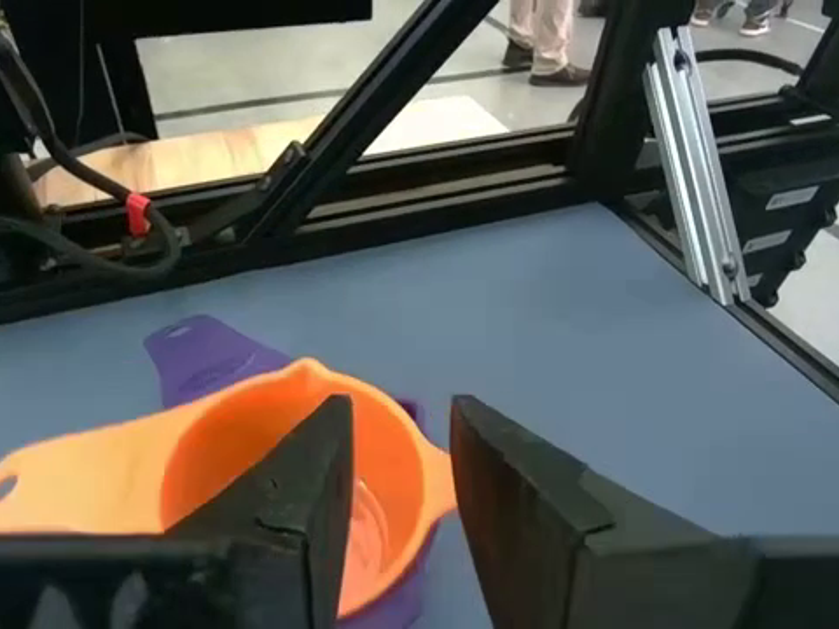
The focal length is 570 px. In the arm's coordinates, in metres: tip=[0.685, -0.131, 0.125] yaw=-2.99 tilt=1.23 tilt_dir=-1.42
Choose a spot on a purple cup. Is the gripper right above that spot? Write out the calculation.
Purple cup: at (208, 352)
Where the gripper would land: (392, 564)
Gap right in the image: about -0.079 m
Gap up in the image: about 0.125 m
Image right, in the arm's axes = (cos(yaw), sin(yaw)) = (cos(-2.99), sin(-2.99)) = (-0.989, -0.151)
Image up, in the arm's axes = (-sin(yaw), cos(yaw)) = (0.151, -0.989)
Move = gap right * image right + gap up * image up = -0.079 * (-0.989, -0.151) + 0.125 * (0.151, -0.989) = (0.097, -0.112) m
Goal = tip + move = (0.685, -0.131) + (0.097, -0.112) = (0.782, -0.243) m
Length of the move = sqrt(0.097^2 + (-0.112)^2) = 0.148 m
Lined up (within 0.02 m)? 0.148 >= 0.02, so no
